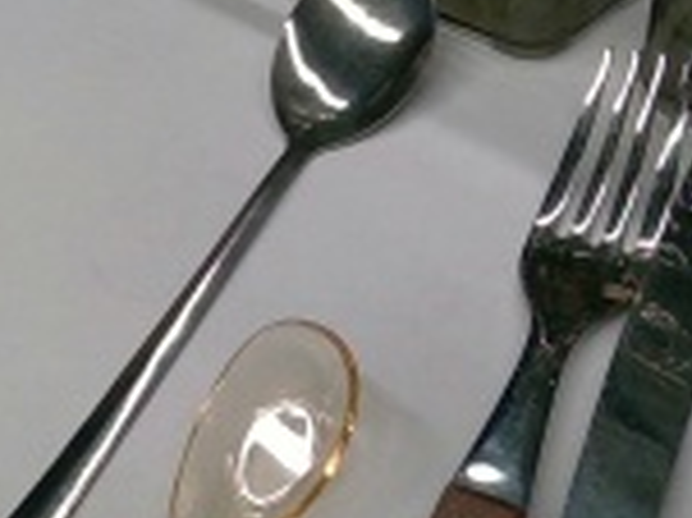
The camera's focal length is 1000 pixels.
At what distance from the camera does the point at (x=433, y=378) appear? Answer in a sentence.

The camera's distance to the point at (x=433, y=378) comes out to 7.0 inches.

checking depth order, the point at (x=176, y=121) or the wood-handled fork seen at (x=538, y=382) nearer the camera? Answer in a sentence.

Weighing the point at (x=176, y=121) against the wood-handled fork seen at (x=538, y=382) for camera distance, the nearer is the wood-handled fork seen at (x=538, y=382).

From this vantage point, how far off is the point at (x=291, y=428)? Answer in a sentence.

The range from the camera to the point at (x=291, y=428) is 6.6 inches.

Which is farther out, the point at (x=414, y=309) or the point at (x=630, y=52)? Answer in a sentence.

Comparing the point at (x=630, y=52) and the point at (x=414, y=309), the more distant object is the point at (x=630, y=52).

